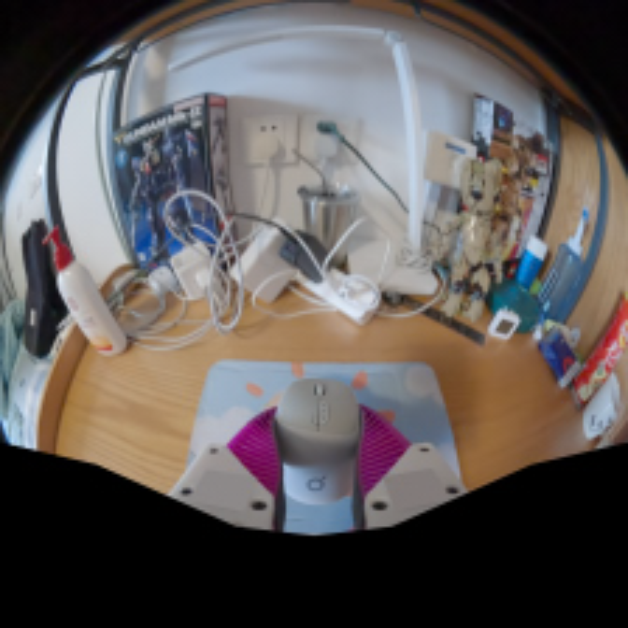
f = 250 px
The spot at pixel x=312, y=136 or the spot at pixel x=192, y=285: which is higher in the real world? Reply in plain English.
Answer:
The spot at pixel x=312, y=136 is higher.
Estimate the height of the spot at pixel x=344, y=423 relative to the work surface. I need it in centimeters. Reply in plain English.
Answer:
It's 10.4 cm up.
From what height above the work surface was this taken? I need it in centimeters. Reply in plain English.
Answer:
The camera is at 23.0 cm.
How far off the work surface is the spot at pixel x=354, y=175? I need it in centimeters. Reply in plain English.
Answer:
Its height is 14.7 cm.
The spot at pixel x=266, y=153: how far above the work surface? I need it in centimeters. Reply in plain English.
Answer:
Its height is 18.5 cm.
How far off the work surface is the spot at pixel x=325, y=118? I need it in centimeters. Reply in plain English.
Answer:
It's 24.4 cm up.
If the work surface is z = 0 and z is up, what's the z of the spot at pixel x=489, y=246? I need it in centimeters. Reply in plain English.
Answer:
Its height is 10.0 cm.
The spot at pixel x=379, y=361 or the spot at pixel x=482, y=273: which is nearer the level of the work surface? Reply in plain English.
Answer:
The spot at pixel x=379, y=361 is lower.
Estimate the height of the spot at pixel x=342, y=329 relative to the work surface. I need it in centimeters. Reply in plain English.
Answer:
It's 0.0 cm up.
